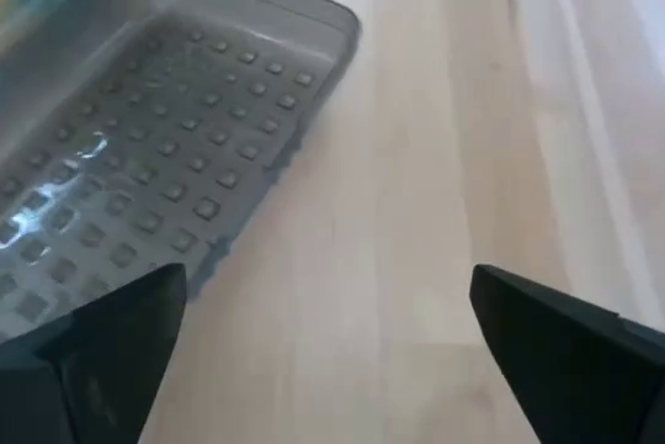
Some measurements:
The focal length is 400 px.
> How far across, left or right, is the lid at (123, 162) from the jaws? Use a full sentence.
Compared with the fingertips, the lid at (123, 162) sits off to the side by 9.0 centimetres left.
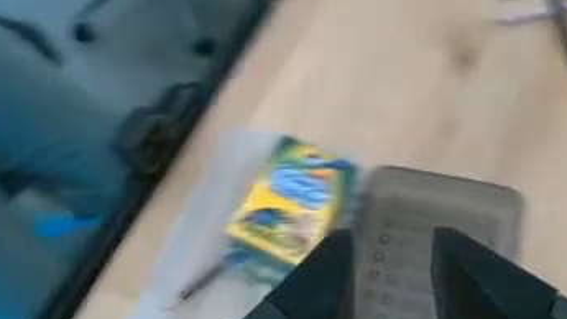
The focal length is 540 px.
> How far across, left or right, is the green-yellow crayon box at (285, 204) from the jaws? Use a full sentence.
Compared with the fingertips, the green-yellow crayon box at (285, 204) sits off to the side by 6.0 centimetres left.
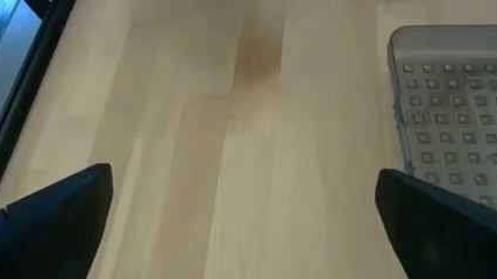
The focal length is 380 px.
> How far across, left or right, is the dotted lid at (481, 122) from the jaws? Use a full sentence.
Compared with the fingertips, the dotted lid at (481, 122) sits off to the side by 20.6 centimetres right.
